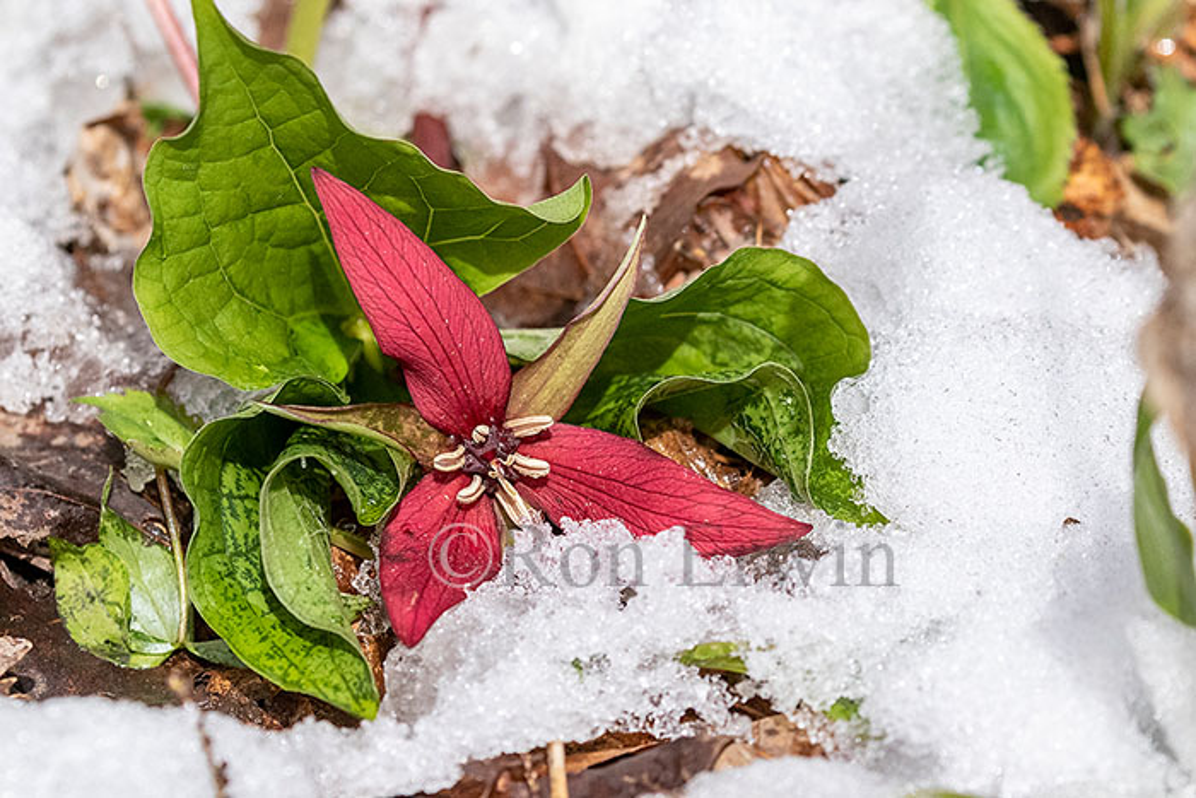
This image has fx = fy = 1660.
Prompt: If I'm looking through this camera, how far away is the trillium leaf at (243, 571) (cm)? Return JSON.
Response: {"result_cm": 24.3}

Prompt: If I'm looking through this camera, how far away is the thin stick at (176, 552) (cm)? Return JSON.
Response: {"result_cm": 25.9}

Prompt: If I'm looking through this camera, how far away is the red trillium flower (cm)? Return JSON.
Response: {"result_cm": 24.2}

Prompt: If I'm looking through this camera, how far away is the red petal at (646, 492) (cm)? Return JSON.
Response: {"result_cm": 23.9}

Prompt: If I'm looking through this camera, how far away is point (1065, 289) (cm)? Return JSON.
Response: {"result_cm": 28.6}

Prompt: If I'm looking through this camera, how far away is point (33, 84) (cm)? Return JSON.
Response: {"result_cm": 34.1}

